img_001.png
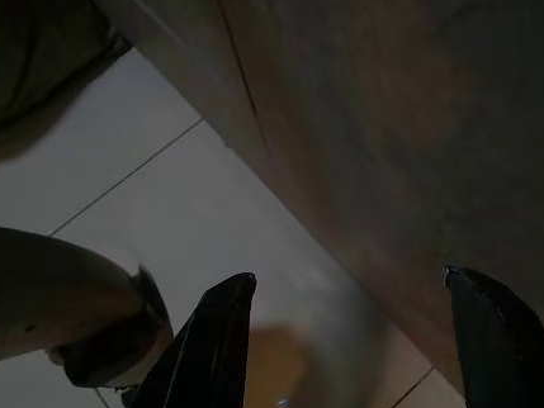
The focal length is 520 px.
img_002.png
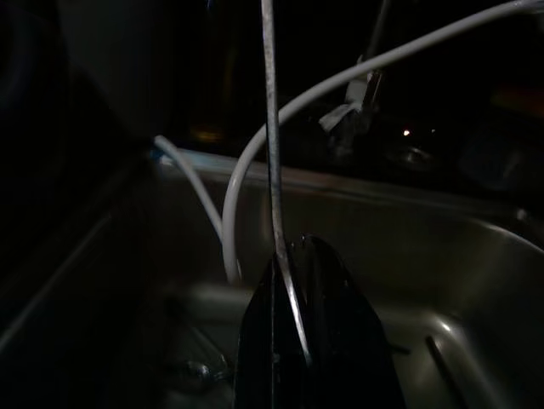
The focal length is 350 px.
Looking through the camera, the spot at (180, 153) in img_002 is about 41.9 cm away.
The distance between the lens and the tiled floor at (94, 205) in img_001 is 86.8 cm.
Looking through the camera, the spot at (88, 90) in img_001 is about 96.0 cm away.
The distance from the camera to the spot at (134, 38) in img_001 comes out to 89.4 cm.
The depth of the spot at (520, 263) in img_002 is 41.2 cm.
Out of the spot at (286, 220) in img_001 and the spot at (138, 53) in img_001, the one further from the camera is the spot at (138, 53) in img_001.
